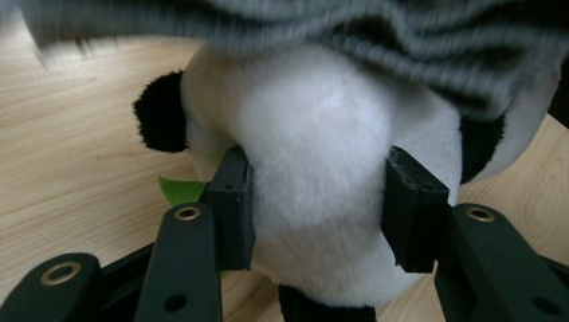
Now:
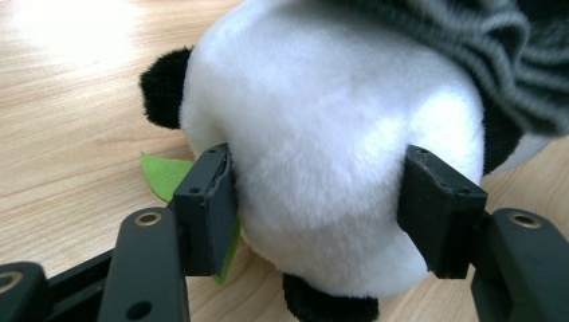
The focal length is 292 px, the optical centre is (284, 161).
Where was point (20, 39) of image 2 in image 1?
[18, 58]
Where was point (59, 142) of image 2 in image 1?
[60, 159]
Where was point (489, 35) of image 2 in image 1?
moved
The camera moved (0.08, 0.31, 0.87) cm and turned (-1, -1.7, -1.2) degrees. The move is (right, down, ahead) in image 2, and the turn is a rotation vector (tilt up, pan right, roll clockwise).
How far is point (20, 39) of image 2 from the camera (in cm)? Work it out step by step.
Same point in image 1: (18, 58)
Lens distortion: small
With the camera's turn undone = (18, 58) rotated by (1, 1.7, 1.2) degrees = (34, 50)
Disparity in x = 34 - 20 = 14 px
Pixels from centre = 34 - 284 = -250 px
Depth = (focal length * move right - pixels from centre * move ahead) / disparity = (292 * 0.08 - (-250) * 0.87) / 14 = (23.36 - (-217.5)) / 14 = 240.86 / 14 = 17.2 cm
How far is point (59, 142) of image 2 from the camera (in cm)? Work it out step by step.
Same point in image 1: (60, 159)
Lens distortion: small
With the camera's turn undone = (60, 159) rotated by (1, 1.7, 1.2) degrees = (74, 150)
Disparity in x = 74 - 59 = 15 px
Pixels from centre = 74 - 284 = -210 px
Depth = (focal length * move right - pixels from centre * move ahead) / disparity = (292 * 0.08 - (-210) * 0.87) / 15 = (23.36 - (-182.7)) / 15 = 206.06 / 15 = 13.7 cm
